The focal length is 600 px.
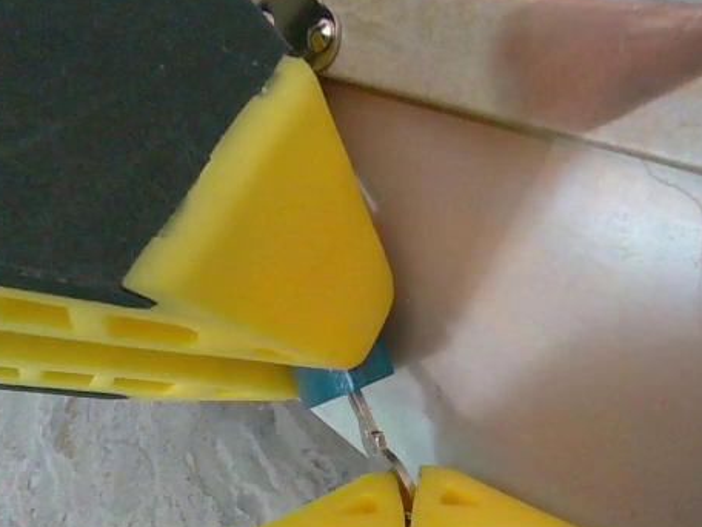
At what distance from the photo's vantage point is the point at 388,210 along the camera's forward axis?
0.301ft

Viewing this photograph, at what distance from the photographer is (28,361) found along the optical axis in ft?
0.298

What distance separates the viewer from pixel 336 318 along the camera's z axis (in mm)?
82

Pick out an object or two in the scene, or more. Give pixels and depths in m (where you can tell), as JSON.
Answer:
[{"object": "key", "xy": [377, 439]}, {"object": "round metal stud", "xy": [308, 28], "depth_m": 0.092}]

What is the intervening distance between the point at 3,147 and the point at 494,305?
0.059 m

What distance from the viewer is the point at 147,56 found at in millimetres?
65

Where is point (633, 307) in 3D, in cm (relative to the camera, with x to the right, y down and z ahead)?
(3.2, 0.5, 6.6)

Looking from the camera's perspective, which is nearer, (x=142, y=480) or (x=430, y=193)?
(x=430, y=193)

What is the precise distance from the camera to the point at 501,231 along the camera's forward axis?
78 millimetres

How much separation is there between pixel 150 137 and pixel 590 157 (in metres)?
0.048

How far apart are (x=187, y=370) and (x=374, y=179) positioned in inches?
1.63

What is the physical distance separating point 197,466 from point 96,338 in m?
0.156

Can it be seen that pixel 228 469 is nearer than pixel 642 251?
No

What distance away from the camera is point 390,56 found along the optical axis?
85 millimetres

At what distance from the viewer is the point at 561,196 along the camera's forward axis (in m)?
0.072

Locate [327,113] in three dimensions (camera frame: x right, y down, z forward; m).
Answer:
(-0.003, -0.019, 0.076)

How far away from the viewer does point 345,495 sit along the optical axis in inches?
3.23

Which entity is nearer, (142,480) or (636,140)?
(636,140)
